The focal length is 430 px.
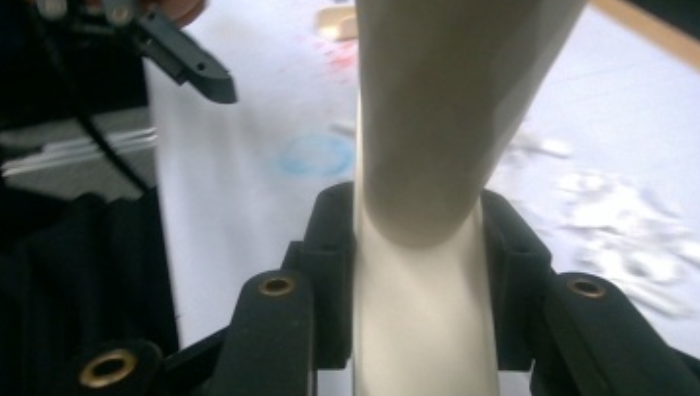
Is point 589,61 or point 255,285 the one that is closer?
point 255,285

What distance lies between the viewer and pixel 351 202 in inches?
3.85

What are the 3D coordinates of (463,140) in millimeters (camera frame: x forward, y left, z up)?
(67, -18, 9)

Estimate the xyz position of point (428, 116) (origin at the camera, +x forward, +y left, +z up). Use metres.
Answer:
(0.064, -0.012, 0.012)

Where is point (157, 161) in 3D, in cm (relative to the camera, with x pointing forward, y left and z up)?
(30.7, 13.4, 2.5)

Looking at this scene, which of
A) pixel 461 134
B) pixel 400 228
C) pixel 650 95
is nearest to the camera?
pixel 461 134

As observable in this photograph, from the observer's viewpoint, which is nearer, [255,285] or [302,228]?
[255,285]

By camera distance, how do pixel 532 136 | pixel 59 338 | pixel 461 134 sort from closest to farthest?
pixel 461 134 → pixel 59 338 → pixel 532 136

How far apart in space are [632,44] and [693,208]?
0.241 metres

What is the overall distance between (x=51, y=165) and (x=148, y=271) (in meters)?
1.217

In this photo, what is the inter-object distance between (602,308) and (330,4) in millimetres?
476

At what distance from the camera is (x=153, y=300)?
11.46 inches

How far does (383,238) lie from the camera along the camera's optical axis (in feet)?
0.296

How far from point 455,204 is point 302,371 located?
1.71 inches

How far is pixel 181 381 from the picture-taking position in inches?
2.56

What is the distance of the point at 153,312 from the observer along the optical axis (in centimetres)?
28.6

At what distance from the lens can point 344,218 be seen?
0.090 m

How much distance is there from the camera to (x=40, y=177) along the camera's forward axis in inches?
48.97

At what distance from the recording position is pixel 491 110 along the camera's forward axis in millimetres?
62

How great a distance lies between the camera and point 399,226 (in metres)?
0.087

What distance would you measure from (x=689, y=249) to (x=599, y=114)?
0.460ft
